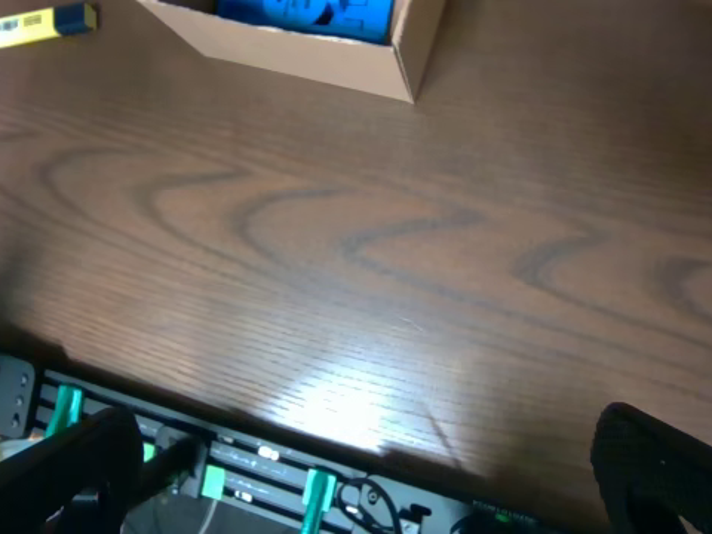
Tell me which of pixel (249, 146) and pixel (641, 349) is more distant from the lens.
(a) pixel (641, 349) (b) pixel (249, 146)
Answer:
b
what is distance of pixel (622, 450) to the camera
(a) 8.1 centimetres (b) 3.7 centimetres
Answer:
a
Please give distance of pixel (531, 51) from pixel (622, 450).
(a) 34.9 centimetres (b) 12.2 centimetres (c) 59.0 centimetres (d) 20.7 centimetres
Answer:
a
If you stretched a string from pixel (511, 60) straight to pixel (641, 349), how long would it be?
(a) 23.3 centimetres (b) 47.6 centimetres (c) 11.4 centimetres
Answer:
a
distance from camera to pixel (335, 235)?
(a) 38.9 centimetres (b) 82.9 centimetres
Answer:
a
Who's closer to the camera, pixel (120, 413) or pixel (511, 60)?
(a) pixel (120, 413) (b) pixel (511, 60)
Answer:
a
